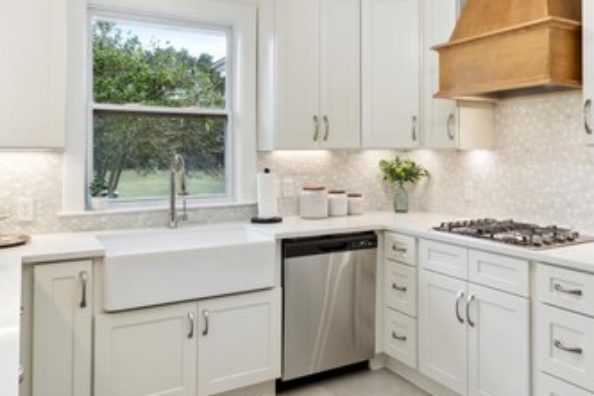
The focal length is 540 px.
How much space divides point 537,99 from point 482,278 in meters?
1.20

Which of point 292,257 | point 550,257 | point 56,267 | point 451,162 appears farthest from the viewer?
point 451,162

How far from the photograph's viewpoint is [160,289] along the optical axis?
2.86 metres

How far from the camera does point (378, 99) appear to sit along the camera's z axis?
3668mm

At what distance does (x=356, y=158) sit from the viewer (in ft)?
13.1

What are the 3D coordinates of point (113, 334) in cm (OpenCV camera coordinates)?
(-85, 63, 282)

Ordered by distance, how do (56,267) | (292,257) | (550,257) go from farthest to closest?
(292,257) → (56,267) → (550,257)

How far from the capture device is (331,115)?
363 cm

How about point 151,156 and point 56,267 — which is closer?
point 56,267

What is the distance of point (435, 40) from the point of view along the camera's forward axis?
3410mm

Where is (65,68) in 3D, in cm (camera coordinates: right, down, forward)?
(-117, -67, 291)

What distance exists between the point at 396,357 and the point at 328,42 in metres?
2.07

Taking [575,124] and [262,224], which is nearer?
[575,124]

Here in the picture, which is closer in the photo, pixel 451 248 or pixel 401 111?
pixel 451 248

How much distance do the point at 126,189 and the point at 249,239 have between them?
2.74ft

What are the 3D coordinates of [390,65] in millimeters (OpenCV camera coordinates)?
(657, -921, 3620)

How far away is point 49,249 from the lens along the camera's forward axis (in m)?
2.70

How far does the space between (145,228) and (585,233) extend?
2542 millimetres

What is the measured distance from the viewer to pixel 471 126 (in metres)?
3.34

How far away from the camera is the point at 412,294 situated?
10.5ft

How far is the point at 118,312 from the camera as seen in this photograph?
9.22 feet

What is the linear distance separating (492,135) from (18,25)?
276 centimetres

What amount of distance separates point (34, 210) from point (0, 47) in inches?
34.8
